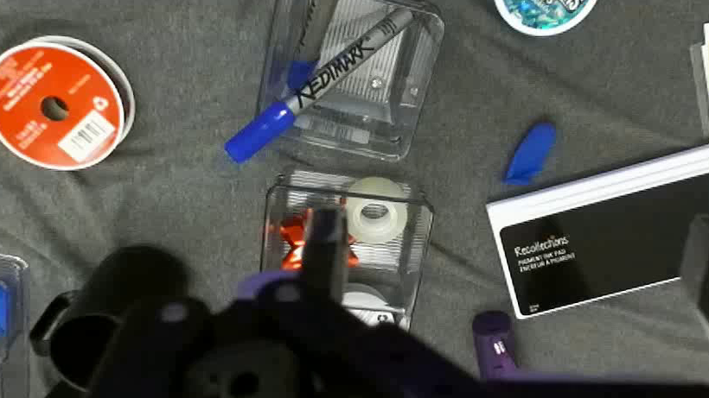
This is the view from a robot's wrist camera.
* **the spot at pixel (149, 333)/the spot at pixel (131, 20) closer to camera:** the spot at pixel (149, 333)
* **point-to-point distance the spot at pixel (149, 333)–the spot at pixel (539, 118):** 17.6 inches
* **front-most of the spot at pixel (542, 67), the spot at pixel (659, 264):** the spot at pixel (542, 67)
* **camera depth of the spot at pixel (446, 80):** 19.3 inches
* **depth to the spot at pixel (389, 134):** 20.3 inches
* **viewer distance to the spot at pixel (539, 118):** 19.8 inches
